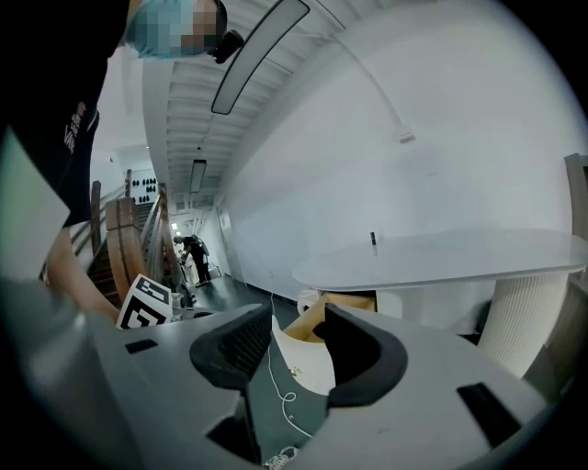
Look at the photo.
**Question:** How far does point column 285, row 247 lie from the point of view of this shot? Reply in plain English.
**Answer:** About 1.49 meters from the camera.

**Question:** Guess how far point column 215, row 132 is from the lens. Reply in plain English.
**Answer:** Roughly 1.57 meters from the viewpoint.

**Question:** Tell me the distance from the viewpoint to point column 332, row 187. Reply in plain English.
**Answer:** 0.96 meters, roughly.

